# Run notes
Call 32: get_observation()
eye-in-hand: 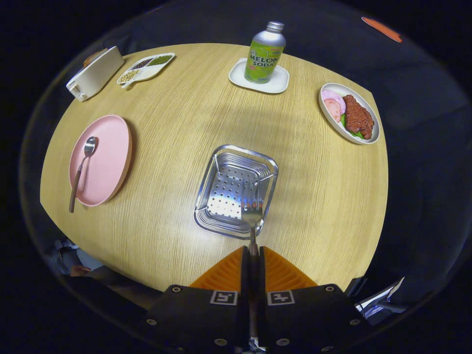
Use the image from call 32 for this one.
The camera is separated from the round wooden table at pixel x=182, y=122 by 11.2 inches.
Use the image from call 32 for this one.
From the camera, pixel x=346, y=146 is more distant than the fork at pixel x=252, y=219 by 5.5 inches.
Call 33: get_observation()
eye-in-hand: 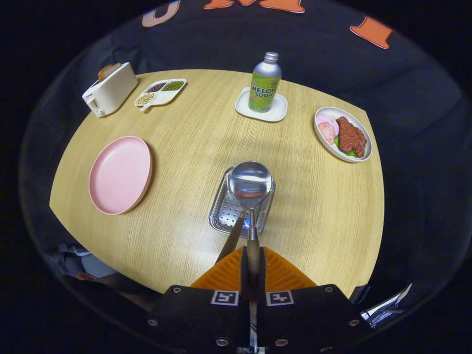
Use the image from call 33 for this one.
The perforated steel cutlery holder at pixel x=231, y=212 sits 11.5 inches from the camera.
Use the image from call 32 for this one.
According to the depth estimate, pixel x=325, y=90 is 11.8 inches from the camera.
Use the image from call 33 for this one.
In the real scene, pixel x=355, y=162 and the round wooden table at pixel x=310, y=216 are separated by 8.8 inches, point to point.
